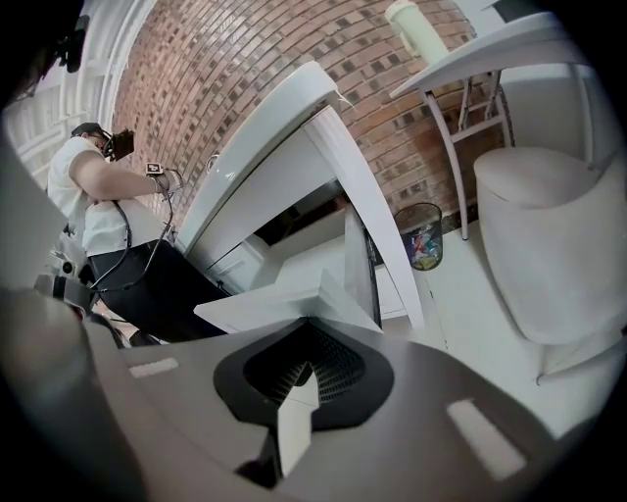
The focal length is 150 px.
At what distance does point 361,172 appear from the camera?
0.690ft

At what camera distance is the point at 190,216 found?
295 millimetres

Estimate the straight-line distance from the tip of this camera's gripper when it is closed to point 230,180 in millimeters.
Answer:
250

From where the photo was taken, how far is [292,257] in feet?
1.294

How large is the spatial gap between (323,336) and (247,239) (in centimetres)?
33.9

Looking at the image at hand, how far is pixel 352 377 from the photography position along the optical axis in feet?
0.202

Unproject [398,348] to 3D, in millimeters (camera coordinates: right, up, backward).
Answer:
(44, -53, -62)

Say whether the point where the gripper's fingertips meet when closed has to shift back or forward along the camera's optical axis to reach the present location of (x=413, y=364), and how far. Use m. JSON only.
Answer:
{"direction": "back", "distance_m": 0.059}

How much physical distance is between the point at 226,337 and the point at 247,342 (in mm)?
14

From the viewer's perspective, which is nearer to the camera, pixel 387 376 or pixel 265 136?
pixel 387 376

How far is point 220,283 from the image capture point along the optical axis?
0.501m

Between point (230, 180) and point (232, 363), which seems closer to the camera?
point (232, 363)

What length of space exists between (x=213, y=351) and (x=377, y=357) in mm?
81

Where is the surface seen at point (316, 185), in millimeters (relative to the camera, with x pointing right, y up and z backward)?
(6, 106, -243)

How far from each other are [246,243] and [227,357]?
0.341 m

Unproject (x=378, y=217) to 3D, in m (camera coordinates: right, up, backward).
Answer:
(0.116, 0.054, -0.248)

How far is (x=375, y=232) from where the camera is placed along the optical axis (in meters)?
0.265

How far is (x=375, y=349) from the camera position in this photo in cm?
6.4

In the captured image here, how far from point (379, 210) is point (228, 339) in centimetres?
26.3

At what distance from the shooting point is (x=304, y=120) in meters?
0.171

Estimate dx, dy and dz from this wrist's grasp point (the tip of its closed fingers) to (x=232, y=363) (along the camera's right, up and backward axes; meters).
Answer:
(-0.029, 0.001, 0.055)

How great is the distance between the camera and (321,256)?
323 millimetres

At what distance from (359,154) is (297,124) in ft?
0.329

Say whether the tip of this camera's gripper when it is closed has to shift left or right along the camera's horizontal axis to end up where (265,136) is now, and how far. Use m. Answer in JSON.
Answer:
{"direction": "left", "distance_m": 0.061}
